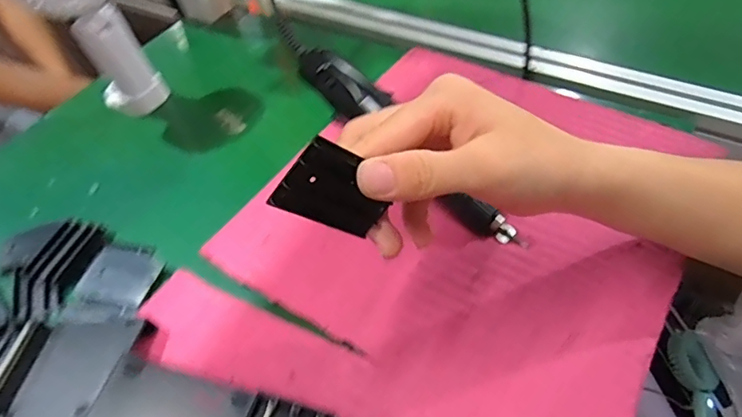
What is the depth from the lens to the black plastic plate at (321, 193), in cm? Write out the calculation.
Opposite edges: (289, 168), (385, 215)
Actual span across the view ~ 4.6 cm
Span in pixels = sqrt((385 - 289)**2 + (215 - 168)**2) = 107 px
Focal length ~ 520 px
Depth = focal length * actual span / span in pixels = 520 * 4.6 / 107 = 22.4 cm
